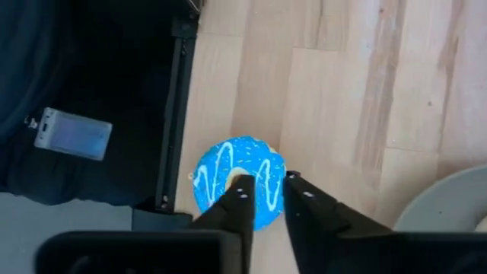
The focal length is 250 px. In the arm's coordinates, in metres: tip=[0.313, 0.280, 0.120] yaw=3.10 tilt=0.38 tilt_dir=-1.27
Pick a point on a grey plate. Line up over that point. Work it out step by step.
Grey plate: pixel (449, 208)
Going straight down, the gripper lands at: (273, 161)
Error right in the image ≈ 0.147 m
Error up in the image ≈ -0.041 m
Image right, in the arm's axes = (cos(yaw), sin(yaw)) = (cos(3.10), sin(3.10)) = (-0.999, 0.042)
Image up, in the arm's axes = (-sin(yaw), cos(yaw)) = (-0.042, -0.999)
Move = error right * image right + error up * image up = 0.147 * (-0.999, 0.042) + (-0.041) * (-0.042, -0.999) = (-0.145, 0.047) m
New position = tip + move = (0.313, 0.280) + (-0.145, 0.047) = (0.168, 0.327) m
Distance to move = sqrt((-0.145)^2 + 0.047^2) = 0.152 m
Lined up before the move (within 0.02 m)? 0.152 >= 0.02, so no
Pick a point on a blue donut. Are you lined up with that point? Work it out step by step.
Blue donut: pixel (242, 155)
Going straight down, the gripper lands at: (273, 161)
Error right in the image ≈ -0.025 m
Error up in the image ≈ 0.004 m
Image right, in the arm's axes = (cos(yaw), sin(yaw)) = (cos(3.10), sin(3.10)) = (-0.999, 0.042)
Image up, in the arm's axes = (-sin(yaw), cos(yaw)) = (-0.042, -0.999)
Move = error right * image right + error up * image up = -0.025 * (-0.999, 0.042) + 0.004 * (-0.042, -0.999) = (0.025, -0.005) m
New position = tip + move = (0.313, 0.280) + (0.025, -0.005) = (0.338, 0.275) m
Distance to move = sqrt(0.025^2 + (-0.005)^2) = 0.025 m
Lined up (within 0.02 m)? 0.025 >= 0.02, so no
